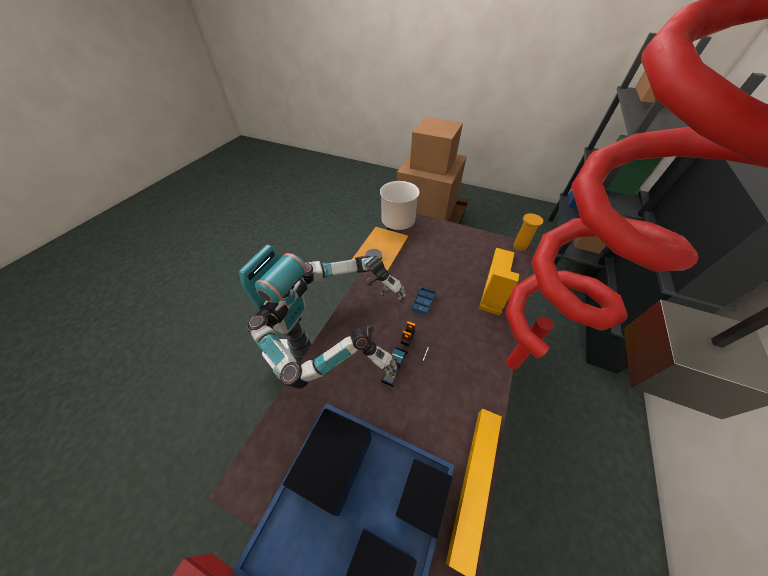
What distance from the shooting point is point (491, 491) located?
117.8 cm

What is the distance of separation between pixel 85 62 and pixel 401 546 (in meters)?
5.53

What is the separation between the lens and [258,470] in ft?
4.03

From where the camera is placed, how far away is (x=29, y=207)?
3.24 metres

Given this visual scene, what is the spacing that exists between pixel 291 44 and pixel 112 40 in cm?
211.3

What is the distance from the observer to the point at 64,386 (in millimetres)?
2326

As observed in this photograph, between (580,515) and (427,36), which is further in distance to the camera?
(427,36)

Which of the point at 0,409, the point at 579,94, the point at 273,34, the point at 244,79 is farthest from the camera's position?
the point at 244,79

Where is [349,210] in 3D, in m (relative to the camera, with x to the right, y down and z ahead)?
(-0.474, -1.065, 3.866)

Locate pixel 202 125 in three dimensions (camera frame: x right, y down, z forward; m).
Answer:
(-3.044, -2.726, 4.719)

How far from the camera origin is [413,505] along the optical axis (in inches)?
41.28

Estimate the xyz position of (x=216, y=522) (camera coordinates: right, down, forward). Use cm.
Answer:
(-105.5, 147.7, 177.2)

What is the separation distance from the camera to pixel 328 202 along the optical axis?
3989 mm

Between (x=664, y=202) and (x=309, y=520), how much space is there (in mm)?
3019

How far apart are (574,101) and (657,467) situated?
3.50 m

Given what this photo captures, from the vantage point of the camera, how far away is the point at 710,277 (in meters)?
1.55

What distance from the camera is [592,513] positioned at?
1.79m

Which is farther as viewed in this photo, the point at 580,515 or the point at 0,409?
the point at 0,409

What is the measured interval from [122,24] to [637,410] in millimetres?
6803

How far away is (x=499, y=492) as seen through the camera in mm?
1864

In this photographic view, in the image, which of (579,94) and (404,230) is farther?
(579,94)

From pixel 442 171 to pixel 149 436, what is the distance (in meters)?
3.39

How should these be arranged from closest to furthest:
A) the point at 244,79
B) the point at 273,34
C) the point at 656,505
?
the point at 656,505 < the point at 273,34 < the point at 244,79
